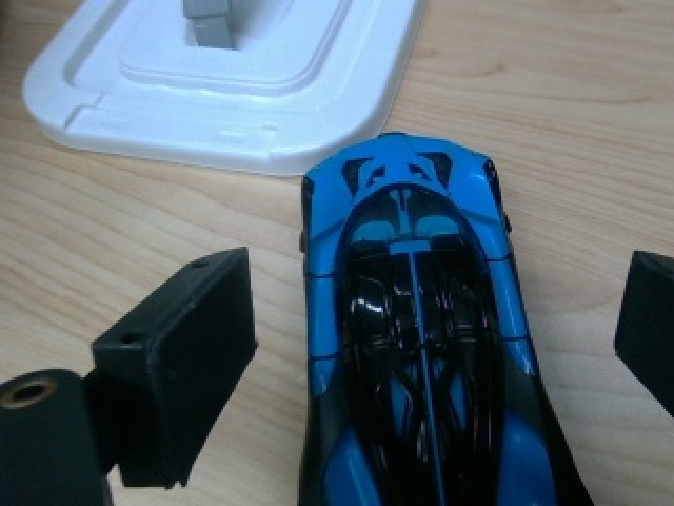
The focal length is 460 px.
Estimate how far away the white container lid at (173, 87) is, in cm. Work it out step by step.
True span ≈ 16.7 cm
Opposite edges: (24, 87), (397, 87)
Span in the image = 397 - 24 = 373 px
Depth = focal length · true span / span in the image = 460 · 16.7 / 373 = 20.6 cm
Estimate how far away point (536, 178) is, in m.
0.181
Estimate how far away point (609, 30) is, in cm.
22.4
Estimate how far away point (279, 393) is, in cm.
14.5
